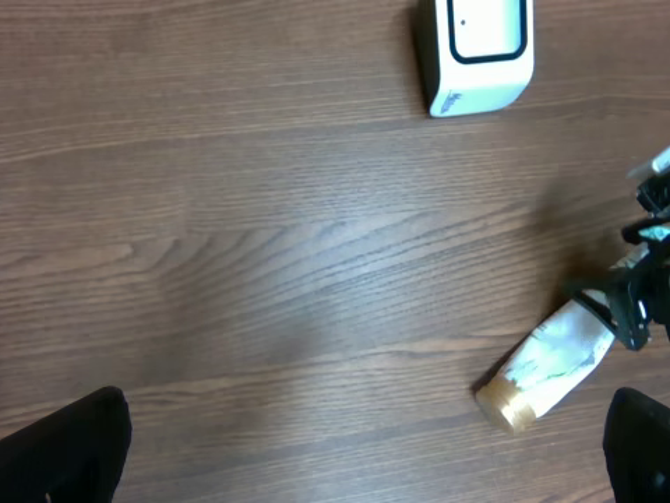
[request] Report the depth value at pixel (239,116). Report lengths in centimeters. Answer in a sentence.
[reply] The range from the camera to pixel (239,116) is 41.9 cm.
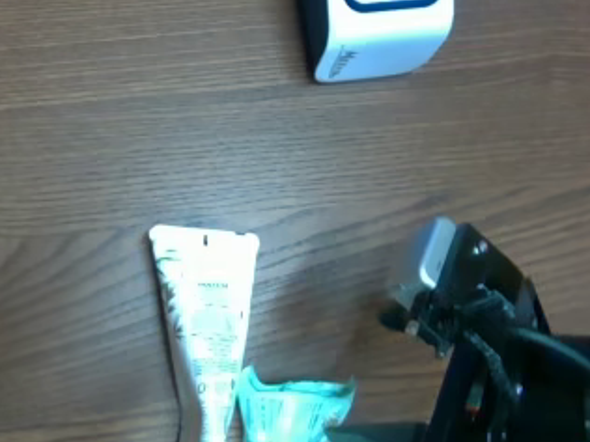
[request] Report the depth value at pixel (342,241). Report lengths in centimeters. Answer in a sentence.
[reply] The range from the camera to pixel (342,241) is 44.2 cm.
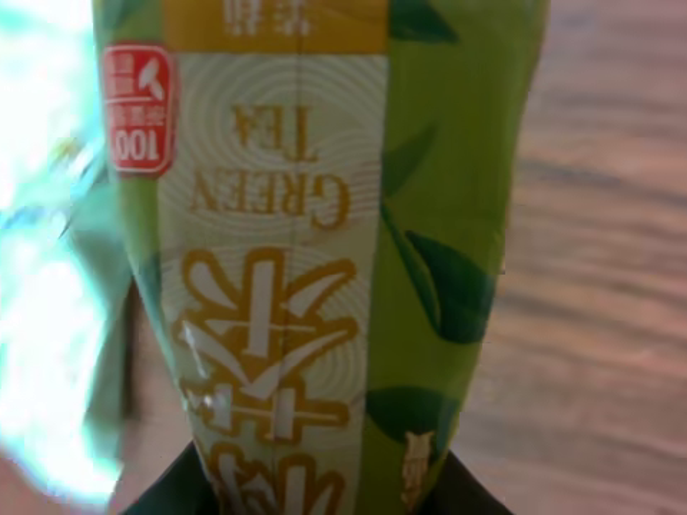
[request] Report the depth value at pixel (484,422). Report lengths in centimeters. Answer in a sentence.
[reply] The range from the camera to pixel (484,422) is 12.2 cm.
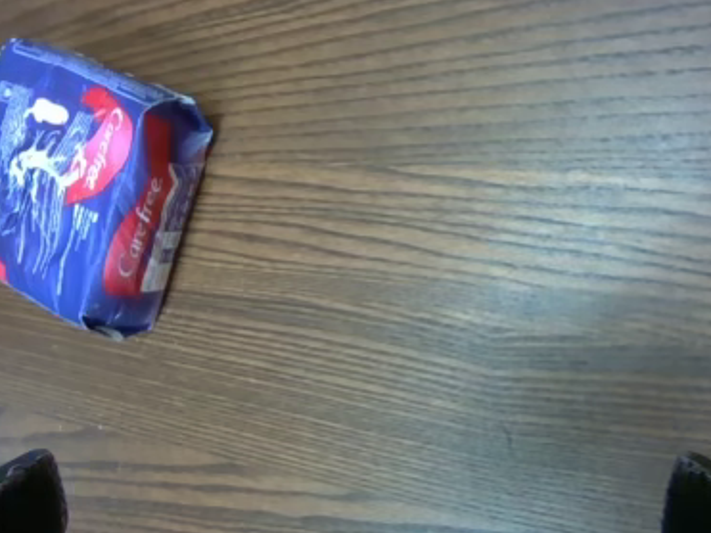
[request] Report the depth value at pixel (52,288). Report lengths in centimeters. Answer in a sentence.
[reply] The range from the camera to pixel (52,288) is 31.7 cm.
